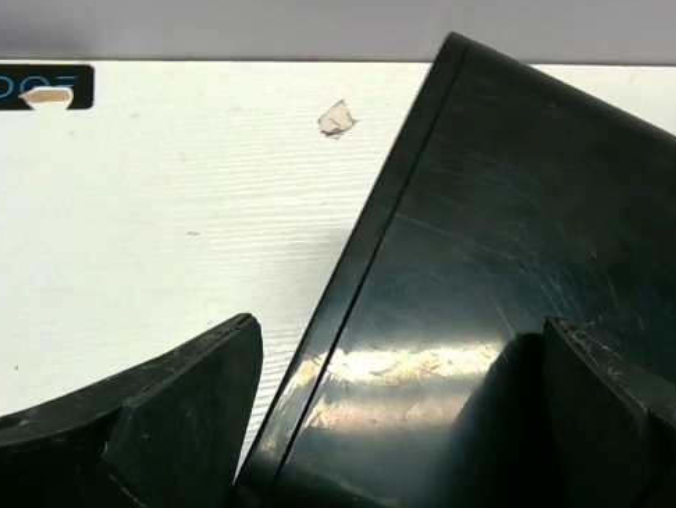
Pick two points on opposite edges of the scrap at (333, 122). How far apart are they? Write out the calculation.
Real size: about 2.6 cm
Edges: (320, 133), (349, 111)
Size in pixels = sqrt((349 - 320)^2 + (133 - 111)^2) = 36 px
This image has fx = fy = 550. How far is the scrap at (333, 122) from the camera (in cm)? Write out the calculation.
Distance = focal length * real size / size in pixels = 550 * 2.6 / 36 = 39.7 cm
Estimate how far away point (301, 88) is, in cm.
37.5
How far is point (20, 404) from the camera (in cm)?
27.6
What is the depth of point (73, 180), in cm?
32.1
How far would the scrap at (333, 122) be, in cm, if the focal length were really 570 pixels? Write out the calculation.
Distance = focal length * real size / size in pixels = 570 * 2.6 / 36 = 41.2 cm
